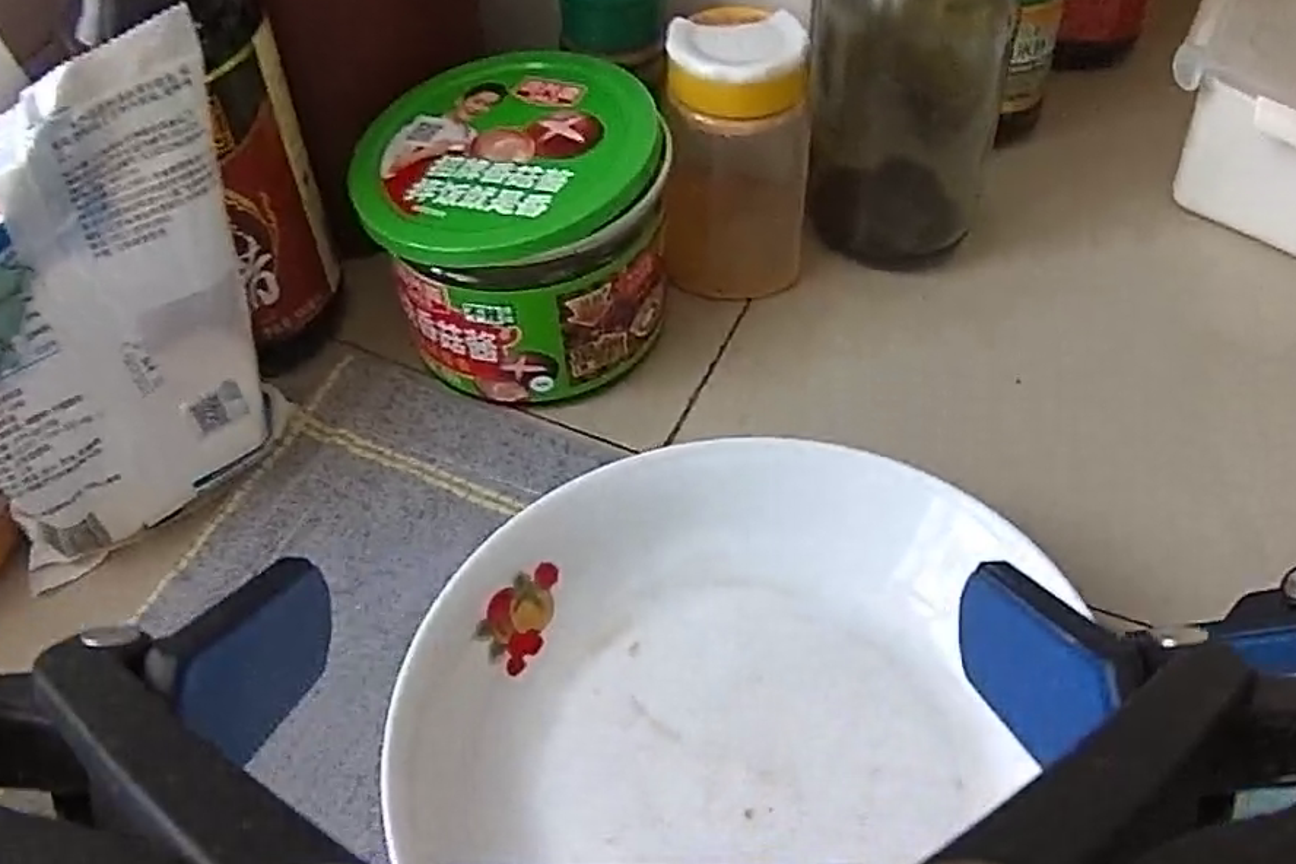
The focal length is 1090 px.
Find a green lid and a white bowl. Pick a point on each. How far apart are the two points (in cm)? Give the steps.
Green lid: at (508, 155), depth ≈ 34.0 cm
White bowl: at (743, 689), depth ≈ 27.2 cm
Gap in the image plane ≈ 16.3 cm
Depth gap = 34.0 − 27.2 = 6.8 cm
Straight-line distance = √(gap in the image plane² + depth gap²) = √(16.3² + 6.8²) = 17.7 cm
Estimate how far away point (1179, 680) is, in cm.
8.4
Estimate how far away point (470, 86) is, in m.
0.370
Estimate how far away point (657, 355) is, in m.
0.384
